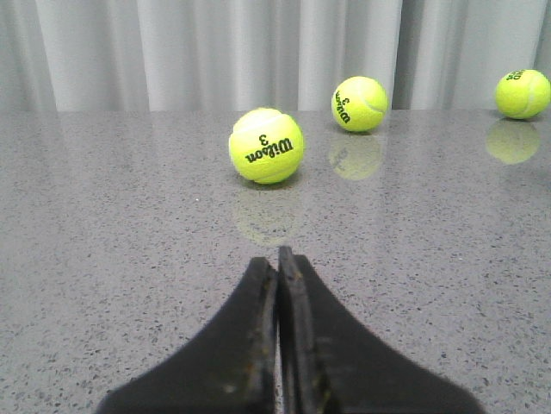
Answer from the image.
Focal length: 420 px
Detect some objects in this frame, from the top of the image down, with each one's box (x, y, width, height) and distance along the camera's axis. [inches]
1. yellow tennis ball: [495, 69, 56, 50]; 21.8 in
2. yellow tennis ball: [331, 76, 57, 56]; 19.7 in
3. yellow tennis ball: [229, 108, 75, 76]; 14.1 in

